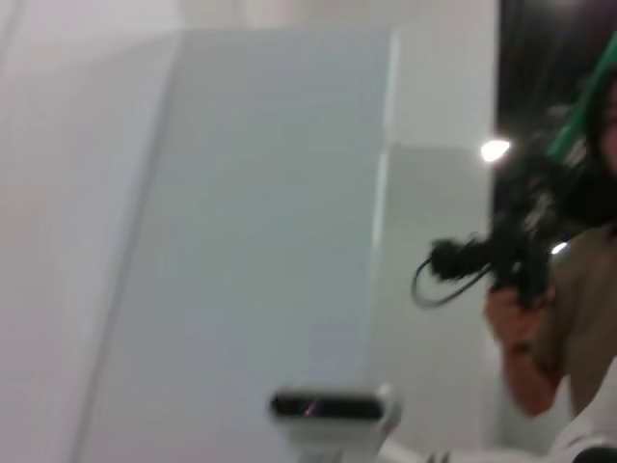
distance from camera to the spot at (519, 43) ... 3476 mm
range delta the spot at (414, 241) minus the spot at (386, 78) ... 880 mm
Distance (the spot at (414, 241), the spot at (386, 78)) ... 952 mm
the spot at (330, 30) depth (from camera) ... 1055 mm
